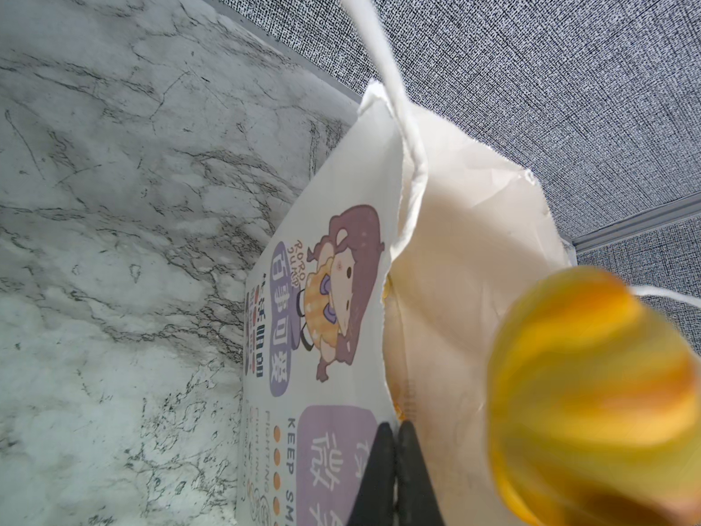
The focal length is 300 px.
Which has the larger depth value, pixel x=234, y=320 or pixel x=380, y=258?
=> pixel x=234, y=320
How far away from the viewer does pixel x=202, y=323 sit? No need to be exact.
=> 31 centimetres
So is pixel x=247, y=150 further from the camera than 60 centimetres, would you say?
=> no
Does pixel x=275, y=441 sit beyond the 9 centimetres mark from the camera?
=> yes
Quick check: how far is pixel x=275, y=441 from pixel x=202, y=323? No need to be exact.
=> 16 centimetres
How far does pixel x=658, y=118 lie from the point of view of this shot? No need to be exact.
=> 47 centimetres
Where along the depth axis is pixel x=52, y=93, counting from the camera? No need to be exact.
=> 30 centimetres
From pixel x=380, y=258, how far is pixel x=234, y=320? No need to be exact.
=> 26 centimetres
